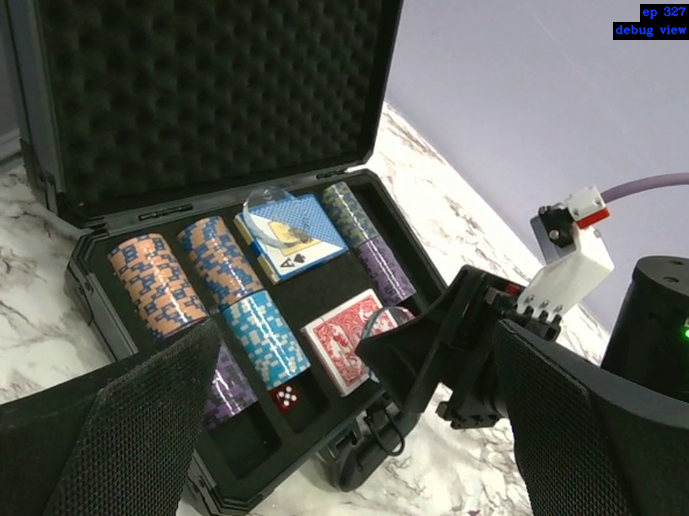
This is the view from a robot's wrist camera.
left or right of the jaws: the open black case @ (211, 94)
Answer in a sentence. It's left for the open black case @ (211, 94).
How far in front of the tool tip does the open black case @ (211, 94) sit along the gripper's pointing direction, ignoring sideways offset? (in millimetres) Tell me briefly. 251 mm in the pointing direction.
